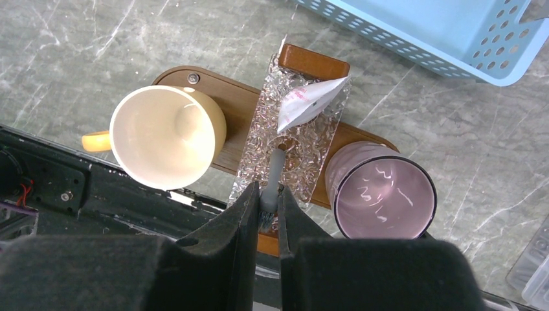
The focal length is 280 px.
Input: Tell me which of the pale grey-blue toothbrush seen at x=276, y=167 and the dark-brown tray seen at x=241, y=104 sits nearer to the lens.
Output: The pale grey-blue toothbrush
Input: distance camera the white toothpaste tube seen at x=311, y=104
Output: 15.2 centimeters
Input: Where along the depth axis is the purple cup seen at x=380, y=191, counting from the camera?
Output: 32.0 centimeters
Input: how about the yellow mug seen at x=164, y=135, is it farther than 15 centimeters from the camera
Return a boolean.
Output: True
Input: Would you say point x=133, y=193 sits under 80 centimeters away from the camera? Return a boolean.
Output: True
